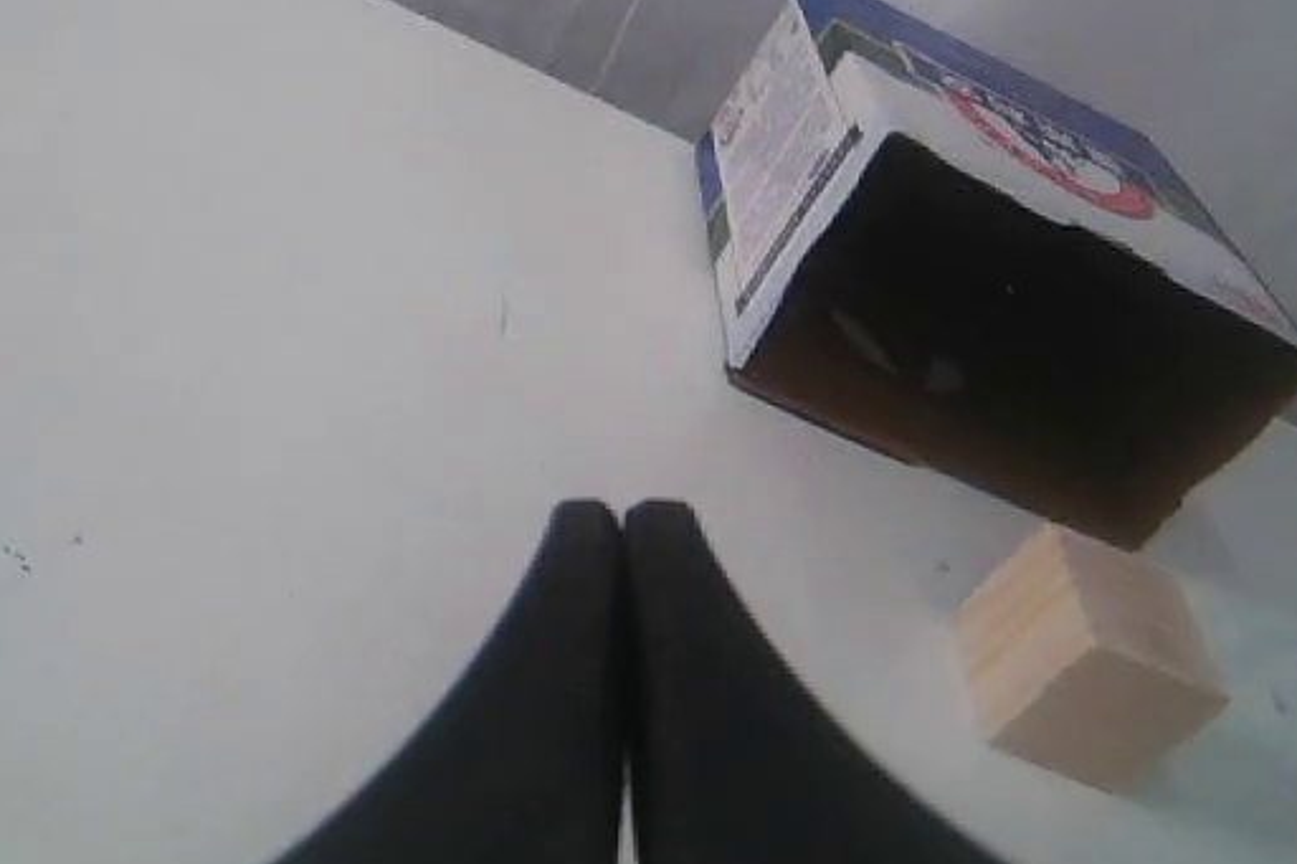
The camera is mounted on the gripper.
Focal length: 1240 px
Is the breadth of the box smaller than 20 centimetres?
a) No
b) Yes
a
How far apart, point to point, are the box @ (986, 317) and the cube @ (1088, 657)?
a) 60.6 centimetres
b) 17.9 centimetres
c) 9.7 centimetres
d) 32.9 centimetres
b
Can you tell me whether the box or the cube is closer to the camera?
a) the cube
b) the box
a
